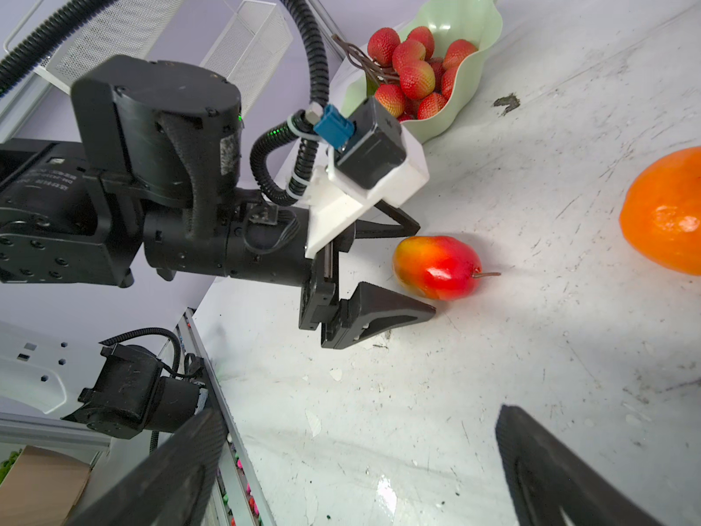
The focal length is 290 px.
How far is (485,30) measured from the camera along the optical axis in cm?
29.8

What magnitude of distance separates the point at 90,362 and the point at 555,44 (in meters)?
0.592

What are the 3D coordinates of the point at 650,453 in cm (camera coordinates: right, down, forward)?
(14.2, 8.4, 13.9)

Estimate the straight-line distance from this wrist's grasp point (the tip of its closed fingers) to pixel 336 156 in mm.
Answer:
116

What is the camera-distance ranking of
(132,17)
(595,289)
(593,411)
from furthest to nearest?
(132,17) > (595,289) > (593,411)

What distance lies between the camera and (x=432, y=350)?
0.775ft

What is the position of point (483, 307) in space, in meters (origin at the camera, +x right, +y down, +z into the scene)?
(0.101, 0.031, 0.223)

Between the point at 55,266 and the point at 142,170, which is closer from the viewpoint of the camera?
the point at 142,170

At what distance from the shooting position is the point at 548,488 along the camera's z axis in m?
0.071

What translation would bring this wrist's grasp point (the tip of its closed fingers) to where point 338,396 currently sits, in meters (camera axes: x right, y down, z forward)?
(-0.012, 0.070, 0.185)

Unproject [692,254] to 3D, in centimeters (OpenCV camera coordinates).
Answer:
(16.2, -0.4, 13.6)

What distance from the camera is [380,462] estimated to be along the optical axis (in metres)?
0.226

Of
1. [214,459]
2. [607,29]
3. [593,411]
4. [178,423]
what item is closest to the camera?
[214,459]

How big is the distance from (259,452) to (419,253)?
263mm

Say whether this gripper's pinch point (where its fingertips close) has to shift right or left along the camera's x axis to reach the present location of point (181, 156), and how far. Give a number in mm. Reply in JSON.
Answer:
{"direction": "left", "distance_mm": 82}

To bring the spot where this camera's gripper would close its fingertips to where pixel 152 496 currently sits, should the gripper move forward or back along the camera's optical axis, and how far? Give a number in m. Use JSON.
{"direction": "back", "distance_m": 0.027}

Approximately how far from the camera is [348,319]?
0.201 metres

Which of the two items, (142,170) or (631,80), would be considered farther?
(631,80)

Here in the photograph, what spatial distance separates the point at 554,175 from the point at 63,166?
33.9 cm

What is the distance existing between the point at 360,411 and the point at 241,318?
30.0 centimetres

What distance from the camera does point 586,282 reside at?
0.185 metres

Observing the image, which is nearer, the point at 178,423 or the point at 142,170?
the point at 142,170

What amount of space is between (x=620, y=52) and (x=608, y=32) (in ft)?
0.101

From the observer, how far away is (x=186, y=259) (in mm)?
194

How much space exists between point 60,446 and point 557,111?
38.57 inches

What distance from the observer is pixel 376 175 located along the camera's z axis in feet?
0.508

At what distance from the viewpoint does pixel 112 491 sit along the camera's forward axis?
2.61 inches
